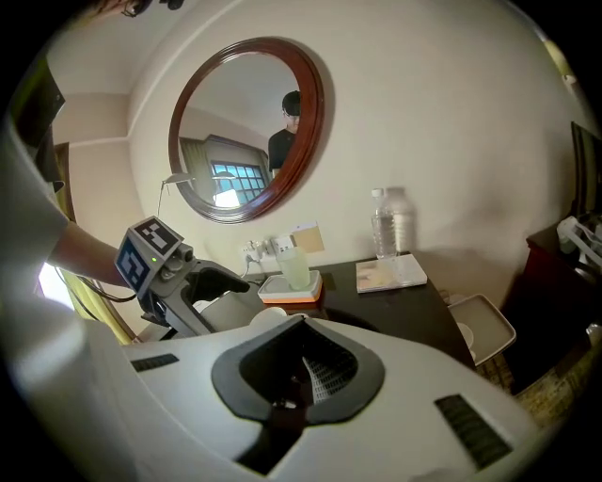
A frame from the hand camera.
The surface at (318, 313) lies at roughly 32 centimetres from the camera.
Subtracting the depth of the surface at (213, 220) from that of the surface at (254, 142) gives -16 centimetres.
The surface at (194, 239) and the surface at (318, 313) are 81 centimetres apart.
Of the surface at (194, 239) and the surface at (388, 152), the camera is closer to the surface at (388, 152).
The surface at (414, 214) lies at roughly 37 centimetres from the camera.
